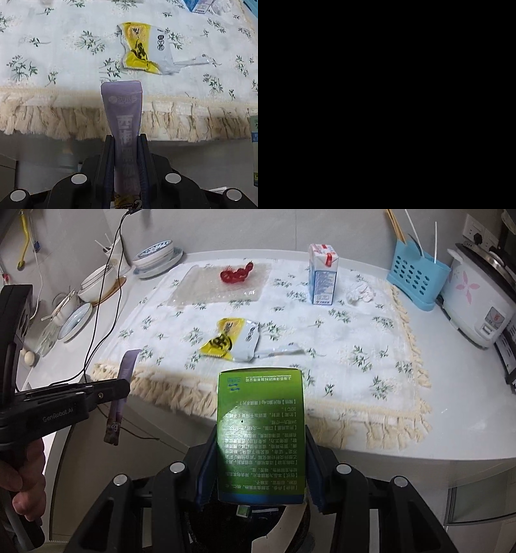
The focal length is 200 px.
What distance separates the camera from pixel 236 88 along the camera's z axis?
0.310m

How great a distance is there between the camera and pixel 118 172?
123 millimetres

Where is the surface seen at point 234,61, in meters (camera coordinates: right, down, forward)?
(0.202, -0.080, 0.332)

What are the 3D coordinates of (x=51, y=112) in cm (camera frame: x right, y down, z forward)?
(-8.7, 0.9, 21.2)

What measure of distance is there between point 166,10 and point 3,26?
0.289 metres

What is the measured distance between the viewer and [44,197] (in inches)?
2.85

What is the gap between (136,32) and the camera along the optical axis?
0.911 ft

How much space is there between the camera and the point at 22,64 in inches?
8.88

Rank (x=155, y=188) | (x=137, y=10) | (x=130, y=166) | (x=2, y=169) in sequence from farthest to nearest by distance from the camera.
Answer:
1. (x=2, y=169)
2. (x=137, y=10)
3. (x=130, y=166)
4. (x=155, y=188)

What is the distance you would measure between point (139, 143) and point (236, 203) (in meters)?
0.064

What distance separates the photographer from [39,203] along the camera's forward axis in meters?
0.069

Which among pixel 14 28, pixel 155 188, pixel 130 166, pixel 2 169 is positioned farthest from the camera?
pixel 2 169

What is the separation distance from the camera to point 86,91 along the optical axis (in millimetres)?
233

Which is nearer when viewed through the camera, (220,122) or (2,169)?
(220,122)

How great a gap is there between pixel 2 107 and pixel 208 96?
0.915 feet

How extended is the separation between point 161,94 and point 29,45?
0.193 meters

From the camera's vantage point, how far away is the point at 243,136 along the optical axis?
0.275 meters

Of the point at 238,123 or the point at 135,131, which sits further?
the point at 238,123

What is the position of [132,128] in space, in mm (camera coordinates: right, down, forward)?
(2, 15, 126)

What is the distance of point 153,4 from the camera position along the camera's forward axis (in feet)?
1.105

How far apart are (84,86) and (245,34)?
37.5cm

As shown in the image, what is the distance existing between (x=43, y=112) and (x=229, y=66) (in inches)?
12.26
